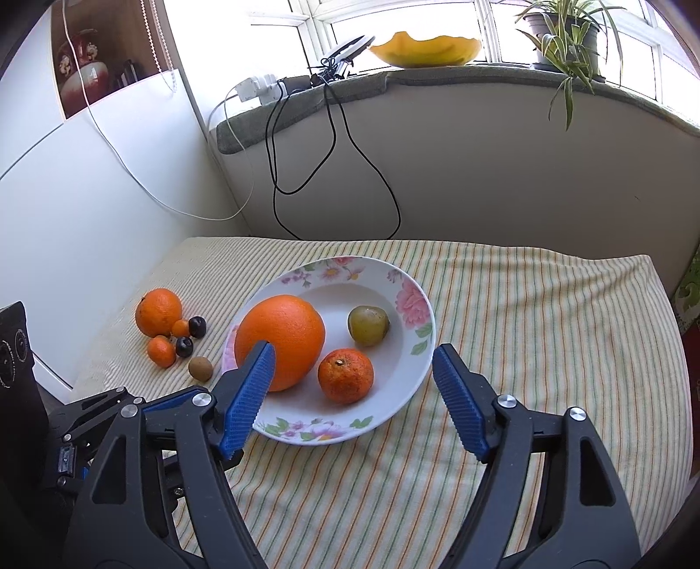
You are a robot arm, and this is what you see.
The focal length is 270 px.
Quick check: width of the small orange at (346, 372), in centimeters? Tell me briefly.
roughly 3.7 centimetres
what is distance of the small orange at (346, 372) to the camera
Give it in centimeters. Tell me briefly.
Close to 16.9 centimetres.
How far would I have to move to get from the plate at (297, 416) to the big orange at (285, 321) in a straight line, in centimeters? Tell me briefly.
Approximately 7.0 centimetres.
